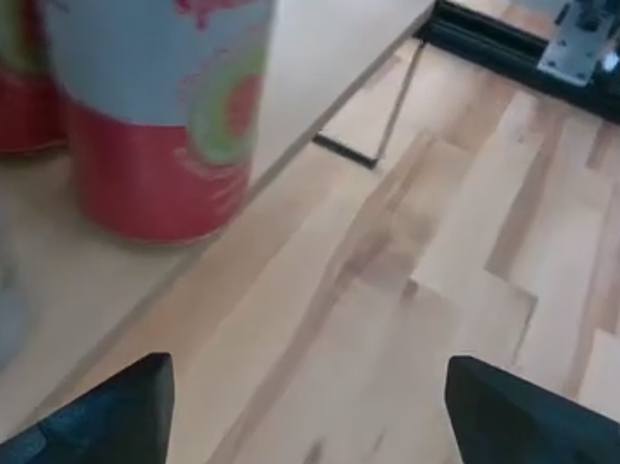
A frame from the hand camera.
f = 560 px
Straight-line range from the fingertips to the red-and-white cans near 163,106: 3.3 in.
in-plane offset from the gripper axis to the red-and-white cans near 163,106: Left 1.4 in, then up 1.9 in.
